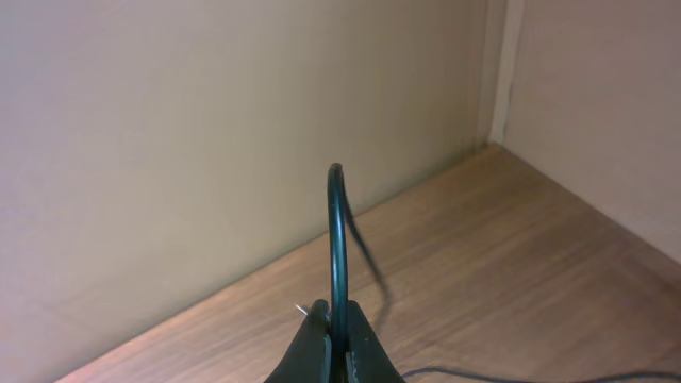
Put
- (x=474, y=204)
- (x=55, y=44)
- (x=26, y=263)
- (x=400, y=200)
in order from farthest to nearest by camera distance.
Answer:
(x=400, y=200) > (x=474, y=204) > (x=26, y=263) > (x=55, y=44)

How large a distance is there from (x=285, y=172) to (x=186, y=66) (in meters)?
0.20

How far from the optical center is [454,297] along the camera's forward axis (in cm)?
49.1

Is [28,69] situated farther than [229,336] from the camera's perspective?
No

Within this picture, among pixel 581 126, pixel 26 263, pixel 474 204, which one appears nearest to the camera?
pixel 26 263

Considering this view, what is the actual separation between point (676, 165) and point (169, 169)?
60.9 centimetres

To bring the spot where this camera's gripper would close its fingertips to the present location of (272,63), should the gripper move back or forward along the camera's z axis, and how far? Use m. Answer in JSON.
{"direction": "forward", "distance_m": 0.308}

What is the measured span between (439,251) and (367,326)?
0.50 meters

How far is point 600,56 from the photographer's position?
423 mm

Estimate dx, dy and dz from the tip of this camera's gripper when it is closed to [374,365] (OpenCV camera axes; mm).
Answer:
(7, -4, -35)

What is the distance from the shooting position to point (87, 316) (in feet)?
1.68

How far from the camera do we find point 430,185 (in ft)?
2.10

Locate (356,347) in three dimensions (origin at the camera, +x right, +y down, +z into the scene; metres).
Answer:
(0.004, 0.030, 0.066)

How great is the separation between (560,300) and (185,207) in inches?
20.50

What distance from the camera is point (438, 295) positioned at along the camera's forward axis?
1.635 ft

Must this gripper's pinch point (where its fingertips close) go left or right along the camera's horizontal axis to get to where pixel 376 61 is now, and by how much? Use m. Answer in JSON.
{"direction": "right", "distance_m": 0.053}

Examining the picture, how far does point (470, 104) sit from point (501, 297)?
32.5 cm

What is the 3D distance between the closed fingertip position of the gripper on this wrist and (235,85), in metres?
0.36

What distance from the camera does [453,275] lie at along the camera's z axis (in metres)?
0.51

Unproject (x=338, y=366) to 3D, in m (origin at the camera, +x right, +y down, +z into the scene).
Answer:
(0.000, 0.037, 0.072)

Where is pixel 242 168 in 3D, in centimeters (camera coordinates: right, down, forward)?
(-13.1, -3.0, 47.6)

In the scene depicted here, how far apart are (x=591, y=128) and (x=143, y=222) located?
630 millimetres

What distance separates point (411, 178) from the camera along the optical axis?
0.65 meters

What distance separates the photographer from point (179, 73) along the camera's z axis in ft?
1.20

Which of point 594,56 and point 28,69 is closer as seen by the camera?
point 28,69

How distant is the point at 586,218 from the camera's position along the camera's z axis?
52.5cm

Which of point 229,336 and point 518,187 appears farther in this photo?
point 518,187
